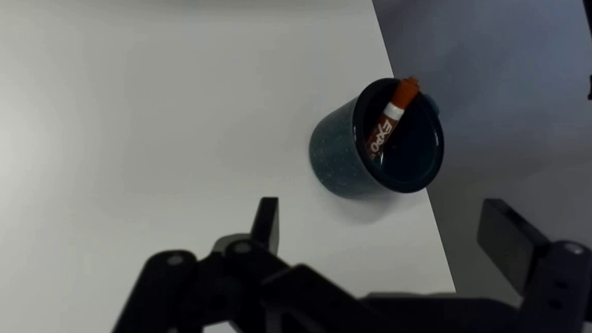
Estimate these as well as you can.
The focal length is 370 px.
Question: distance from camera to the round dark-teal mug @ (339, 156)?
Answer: 33.6 centimeters.

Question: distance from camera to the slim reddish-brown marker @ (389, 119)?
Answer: 33.7 centimeters.

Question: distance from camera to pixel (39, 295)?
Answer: 27.6 centimeters.

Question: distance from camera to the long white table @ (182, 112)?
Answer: 34.3 centimeters.

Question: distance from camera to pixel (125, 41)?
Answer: 33.2 centimeters.

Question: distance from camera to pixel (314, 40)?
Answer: 41.8 centimeters.

